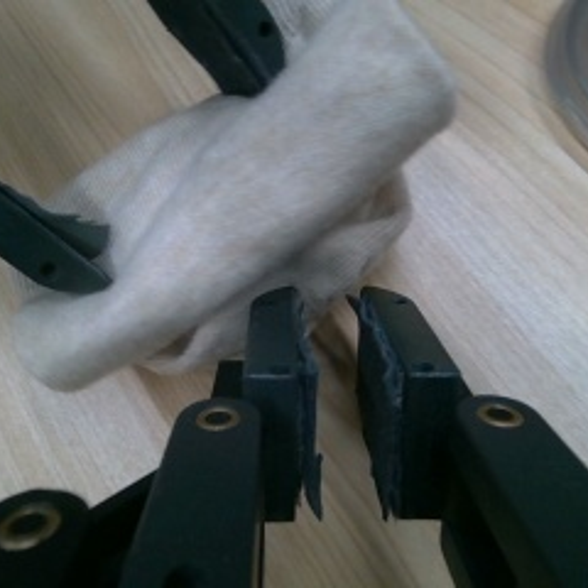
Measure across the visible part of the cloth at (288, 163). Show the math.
True span ≈ 8.3 cm
Edges: (50, 385), (423, 39)
Apparent span = √((423 − 50)² + (385 − 39)²) = 509 px
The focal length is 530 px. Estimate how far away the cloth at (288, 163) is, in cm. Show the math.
Distance = focal length × true span / apparent span = 530 × 8.3 / 509 = 8.6 cm
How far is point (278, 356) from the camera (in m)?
0.07
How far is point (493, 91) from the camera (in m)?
0.13
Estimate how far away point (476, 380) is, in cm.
10.9
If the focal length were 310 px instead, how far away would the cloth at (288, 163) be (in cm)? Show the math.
Distance = focal length × true span / apparent span = 310 × 8.3 / 509 = 5.1 cm
